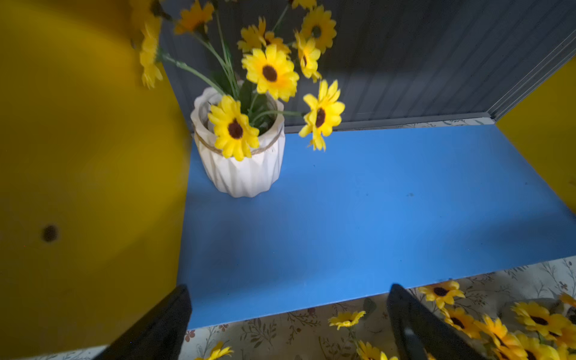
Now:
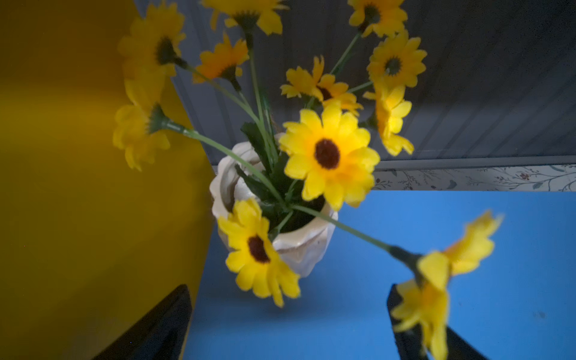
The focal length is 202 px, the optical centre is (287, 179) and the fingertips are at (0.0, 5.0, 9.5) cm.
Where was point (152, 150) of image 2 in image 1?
[153, 78]
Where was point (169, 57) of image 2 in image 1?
[159, 12]
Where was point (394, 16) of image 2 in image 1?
out of view
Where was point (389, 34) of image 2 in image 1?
[309, 6]
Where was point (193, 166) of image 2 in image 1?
[172, 110]
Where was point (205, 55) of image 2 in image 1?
[184, 12]
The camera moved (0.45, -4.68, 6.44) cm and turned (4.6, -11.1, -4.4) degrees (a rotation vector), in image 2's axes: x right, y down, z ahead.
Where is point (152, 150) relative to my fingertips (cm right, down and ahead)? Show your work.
Same point in image 1: (153, 78)
Lens distortion: small
With the camera's turn undone = (153, 78) rotated by (-4.6, 11.1, 4.4) degrees = (213, 99)
Shift in x = 213 - 152 = 61 px
Pixels from centre = 213 - 287 = -74 px
Depth = (focal length · move right - pixels from centre · move ahead) / shift = (202 · 0.45 - (-74) · 6.44) / 61 = (90.9 - (-476.56)) / 61 = 567.46 / 61 = 9.3 cm
Right of the camera = (x - centre x) · depth / focal length = (152 - 287) · 9.3 / 202 = -6.2 cm
Down from the camera = (y - centre y) · depth / focal length = (150 - 179) · 9.3 / 202 = -1.3 cm
From the fingertips = (right, down, depth) - fingertips = (-6.2, -1.3, 9.3) - (0.0, 5.0, 9.5) = (-6.2, -6.3, -0.2) cm
Between the fingers? no
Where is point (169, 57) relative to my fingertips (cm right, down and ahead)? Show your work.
Same point in image 1: (159, 12)
Lens distortion: small
With the camera's turn undone = (159, 12) rotated by (-4.6, 11.1, 4.4) degrees = (224, 44)
Shift in x = 224 - 169 = 55 px
Pixels from centre = 224 - 287 = -63 px
Depth = (focal length · move right - pixels from centre · move ahead) / shift = (202 · 0.45 - (-63) · 6.44) / 55 = (90.9 - (-405.72)) / 55 = 496.62 / 55 = 9.0 cm
Right of the camera ≈ -5.3 cm
Down from the camera ≈ -5.1 cm
From the fingertips = (right, down, depth) - fingertips = (-5.3, -5.1, 9.0) - (0.0, 5.0, 9.5) = (-5.3, -10.1, -0.5) cm
Between the fingers? no
